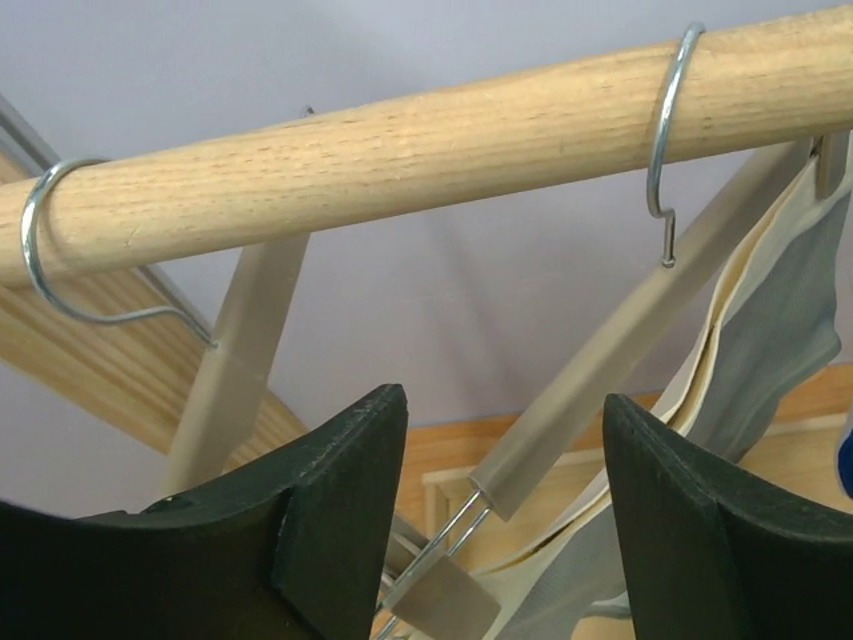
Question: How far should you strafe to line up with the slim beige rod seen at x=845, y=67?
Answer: 7.6 centimeters to the right

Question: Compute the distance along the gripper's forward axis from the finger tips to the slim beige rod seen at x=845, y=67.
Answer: 4.2 centimeters

